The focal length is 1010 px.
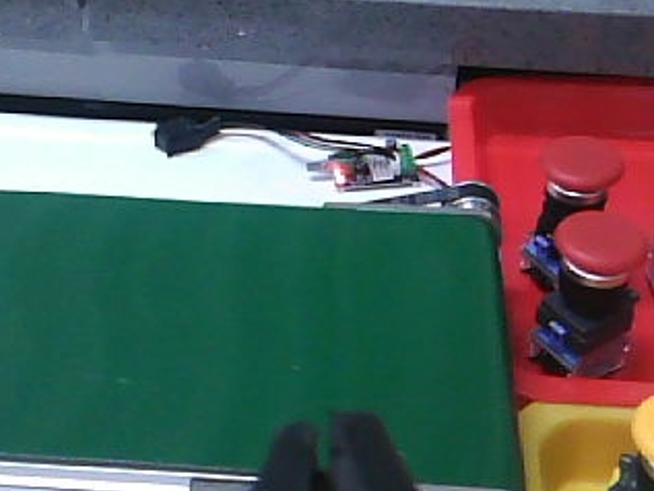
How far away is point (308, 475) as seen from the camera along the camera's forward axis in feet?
0.32

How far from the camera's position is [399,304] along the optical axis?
0.40m

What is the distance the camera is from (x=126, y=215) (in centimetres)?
44.3

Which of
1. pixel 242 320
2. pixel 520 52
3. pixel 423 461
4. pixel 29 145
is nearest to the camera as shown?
pixel 423 461

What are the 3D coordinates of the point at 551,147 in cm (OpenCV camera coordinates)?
(10.5, -4.6, 47.4)

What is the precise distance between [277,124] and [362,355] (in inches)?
11.21

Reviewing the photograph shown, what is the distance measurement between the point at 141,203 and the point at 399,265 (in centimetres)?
11.9

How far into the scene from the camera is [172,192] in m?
0.58

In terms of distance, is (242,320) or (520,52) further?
(520,52)

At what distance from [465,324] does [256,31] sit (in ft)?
0.86

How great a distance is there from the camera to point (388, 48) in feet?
1.91

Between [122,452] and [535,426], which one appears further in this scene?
[535,426]

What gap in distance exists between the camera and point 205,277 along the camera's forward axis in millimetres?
414

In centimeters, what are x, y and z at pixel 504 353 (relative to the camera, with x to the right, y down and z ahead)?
(6.7, 4.1, 38.6)

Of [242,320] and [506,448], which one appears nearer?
[506,448]

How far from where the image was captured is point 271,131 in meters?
0.63

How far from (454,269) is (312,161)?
20.1 centimetres

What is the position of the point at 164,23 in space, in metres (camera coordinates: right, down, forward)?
(-0.094, -0.128, 0.585)

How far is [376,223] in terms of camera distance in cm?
44.3

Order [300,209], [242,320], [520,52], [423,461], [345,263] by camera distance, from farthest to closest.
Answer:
[520,52], [300,209], [345,263], [242,320], [423,461]

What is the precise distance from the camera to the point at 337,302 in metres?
0.40

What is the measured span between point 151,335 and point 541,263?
205mm

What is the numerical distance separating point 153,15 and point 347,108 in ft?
0.43
